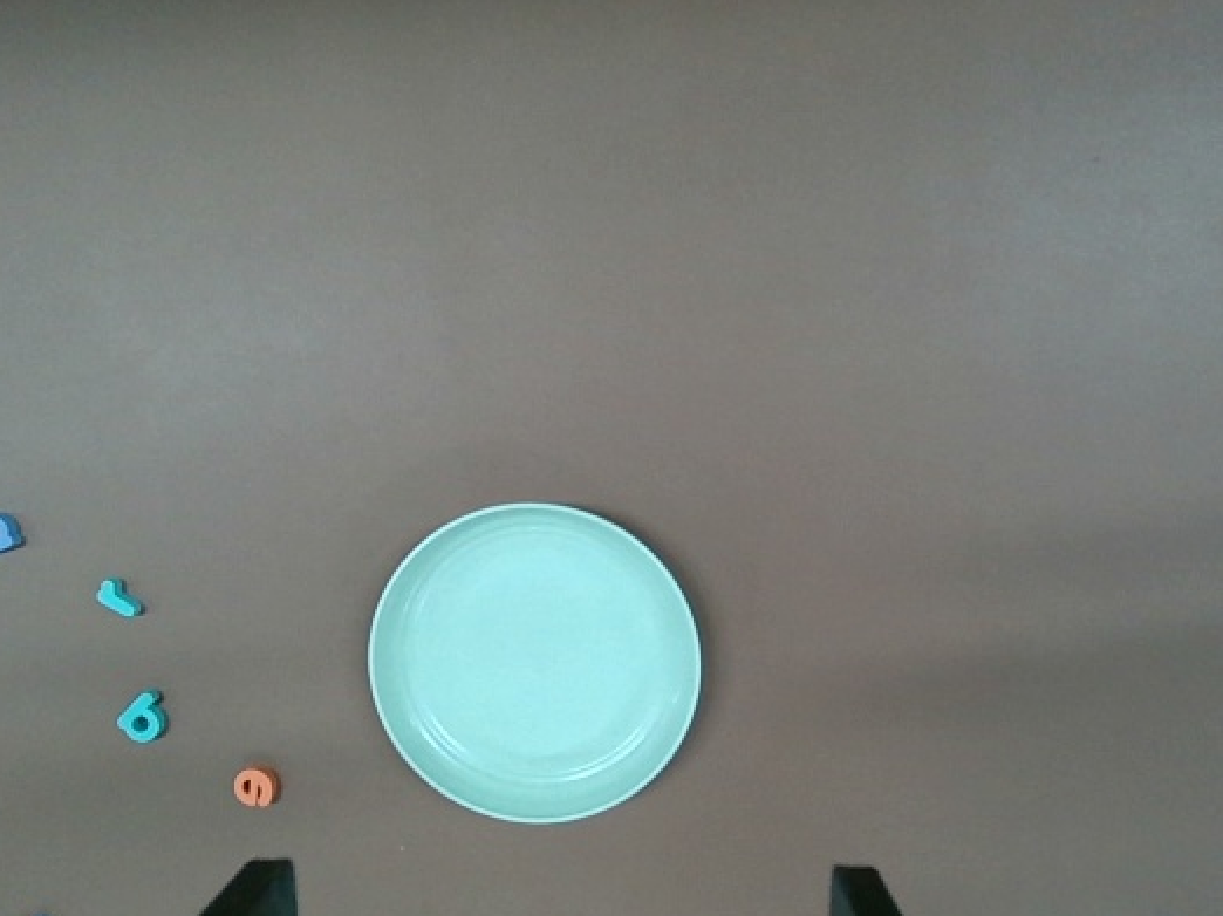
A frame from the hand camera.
width (the green plate)	0.199 meters
estimated depth of the green plate	0.561 meters
